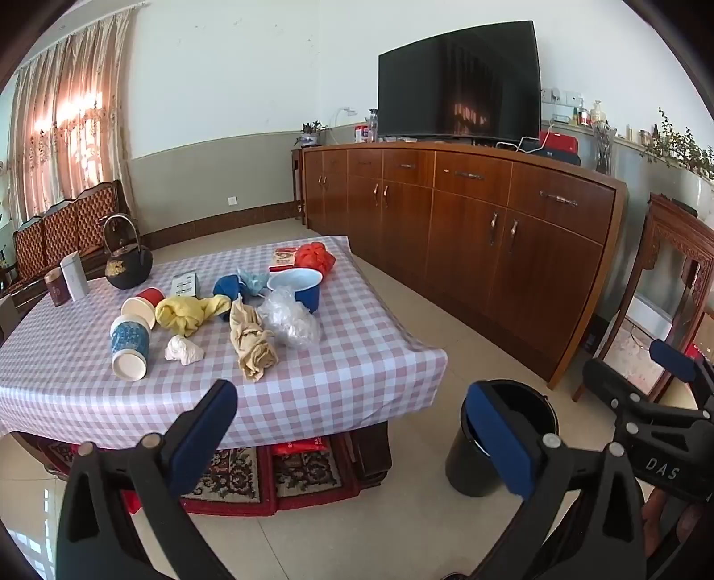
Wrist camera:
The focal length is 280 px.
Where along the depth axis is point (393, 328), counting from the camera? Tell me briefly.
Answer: 0.393 m, roughly.
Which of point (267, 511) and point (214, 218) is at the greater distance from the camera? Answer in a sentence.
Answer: Point (214, 218) is the more distant one.
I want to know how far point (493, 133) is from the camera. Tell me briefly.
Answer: Somewhere near 0.957 m.
